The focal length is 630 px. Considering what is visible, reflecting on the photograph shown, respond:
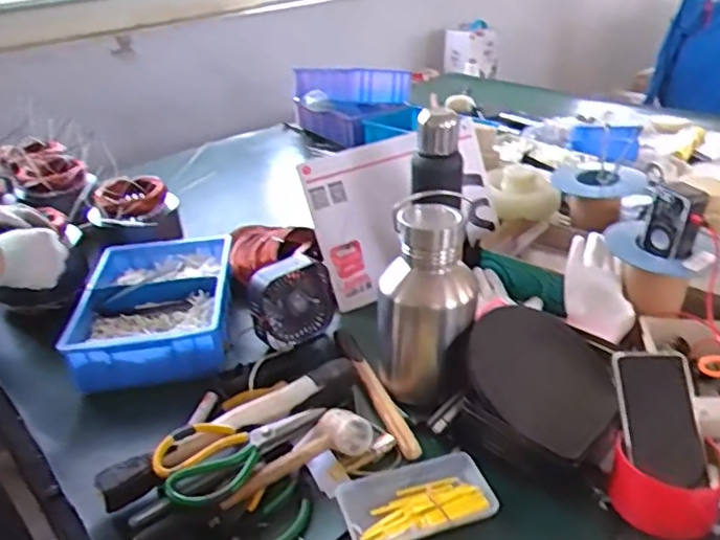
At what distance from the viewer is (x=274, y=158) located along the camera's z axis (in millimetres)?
1908

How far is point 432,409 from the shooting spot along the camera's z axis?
76.7 cm

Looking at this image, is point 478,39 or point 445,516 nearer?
point 445,516

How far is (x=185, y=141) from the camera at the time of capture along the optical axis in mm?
2626

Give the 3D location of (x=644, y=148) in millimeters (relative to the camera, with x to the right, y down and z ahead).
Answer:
(690, -296, 1530)

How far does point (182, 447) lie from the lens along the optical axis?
0.702m

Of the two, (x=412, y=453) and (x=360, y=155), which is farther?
(x=360, y=155)

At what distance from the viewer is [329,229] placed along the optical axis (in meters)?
1.046

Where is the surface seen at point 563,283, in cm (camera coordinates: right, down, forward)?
(30.3, 1.9, 93.9)

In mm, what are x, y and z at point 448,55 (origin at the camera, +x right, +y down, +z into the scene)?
(380, -920, 2710)

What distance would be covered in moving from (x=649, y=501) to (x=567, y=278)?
37.0 centimetres

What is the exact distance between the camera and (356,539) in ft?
2.080

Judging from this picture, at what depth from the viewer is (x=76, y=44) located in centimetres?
184.1

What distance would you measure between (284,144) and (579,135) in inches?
33.61

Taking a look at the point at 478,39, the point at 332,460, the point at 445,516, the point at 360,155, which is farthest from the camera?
the point at 478,39

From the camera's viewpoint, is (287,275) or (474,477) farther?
(287,275)

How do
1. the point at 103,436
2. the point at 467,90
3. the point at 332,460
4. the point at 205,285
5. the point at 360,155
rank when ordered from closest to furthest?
the point at 332,460, the point at 103,436, the point at 205,285, the point at 360,155, the point at 467,90

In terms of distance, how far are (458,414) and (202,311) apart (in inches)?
15.92

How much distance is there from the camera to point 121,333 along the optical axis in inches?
35.47

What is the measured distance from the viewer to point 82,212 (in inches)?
46.01

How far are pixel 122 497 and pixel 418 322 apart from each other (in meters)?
0.383

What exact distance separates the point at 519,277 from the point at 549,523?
0.464 m

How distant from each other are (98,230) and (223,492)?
2.125ft
